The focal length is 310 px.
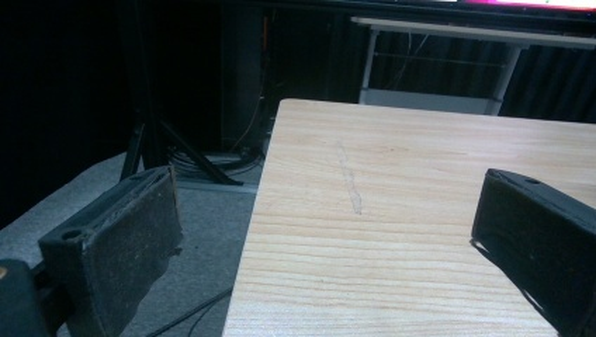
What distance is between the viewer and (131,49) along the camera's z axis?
759 millimetres

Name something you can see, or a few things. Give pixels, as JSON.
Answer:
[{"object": "faint scratch", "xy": [349, 186]}]

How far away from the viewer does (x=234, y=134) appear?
4.566 feet
